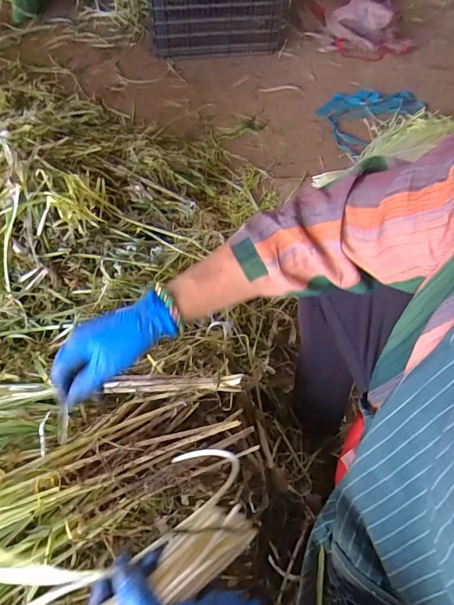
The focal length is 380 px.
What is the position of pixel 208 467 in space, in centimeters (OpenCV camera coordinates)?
(-2.3, 20.8, 48.2)

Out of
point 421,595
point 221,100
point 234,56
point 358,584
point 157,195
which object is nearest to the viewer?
point 421,595

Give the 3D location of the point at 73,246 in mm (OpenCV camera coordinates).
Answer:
(-341, -124, 850)

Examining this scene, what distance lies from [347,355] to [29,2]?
1.768 metres

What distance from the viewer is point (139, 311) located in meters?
0.379

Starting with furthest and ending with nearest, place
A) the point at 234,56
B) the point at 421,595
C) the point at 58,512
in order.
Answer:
the point at 234,56, the point at 58,512, the point at 421,595

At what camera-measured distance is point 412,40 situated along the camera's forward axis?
1468mm

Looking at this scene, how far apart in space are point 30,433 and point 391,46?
1749 mm

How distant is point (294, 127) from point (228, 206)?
0.431 metres

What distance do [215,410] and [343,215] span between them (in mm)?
319

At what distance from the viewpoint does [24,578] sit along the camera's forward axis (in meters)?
0.299

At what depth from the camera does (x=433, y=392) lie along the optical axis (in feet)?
0.926

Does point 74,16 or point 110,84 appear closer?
point 110,84

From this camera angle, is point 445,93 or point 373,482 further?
point 445,93

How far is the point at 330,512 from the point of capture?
0.423 meters

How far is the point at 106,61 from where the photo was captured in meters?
1.352

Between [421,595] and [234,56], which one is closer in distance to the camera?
[421,595]

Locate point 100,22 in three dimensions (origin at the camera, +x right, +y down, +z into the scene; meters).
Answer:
(-0.504, -1.118, 1.526)

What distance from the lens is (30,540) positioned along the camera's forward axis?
40.5 cm

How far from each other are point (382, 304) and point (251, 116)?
103.4cm

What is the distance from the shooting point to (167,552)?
313mm

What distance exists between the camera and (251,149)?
3.945ft

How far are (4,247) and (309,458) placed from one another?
2.445ft
